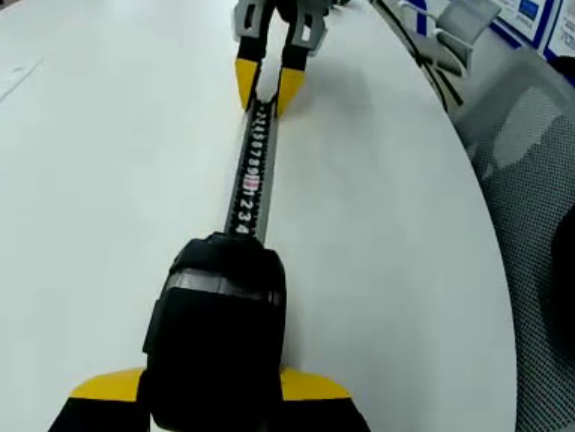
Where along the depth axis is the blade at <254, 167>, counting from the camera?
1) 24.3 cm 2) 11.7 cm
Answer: 1) 24.3 cm
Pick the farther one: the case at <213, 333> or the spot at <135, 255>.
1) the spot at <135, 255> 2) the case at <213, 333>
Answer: 1) the spot at <135, 255>
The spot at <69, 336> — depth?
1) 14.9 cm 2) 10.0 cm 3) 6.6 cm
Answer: 1) 14.9 cm
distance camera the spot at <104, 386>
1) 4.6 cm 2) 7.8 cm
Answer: 2) 7.8 cm
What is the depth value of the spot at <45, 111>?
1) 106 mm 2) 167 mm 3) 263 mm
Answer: 3) 263 mm
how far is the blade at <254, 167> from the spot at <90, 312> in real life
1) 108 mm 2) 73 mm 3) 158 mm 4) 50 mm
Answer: 3) 158 mm
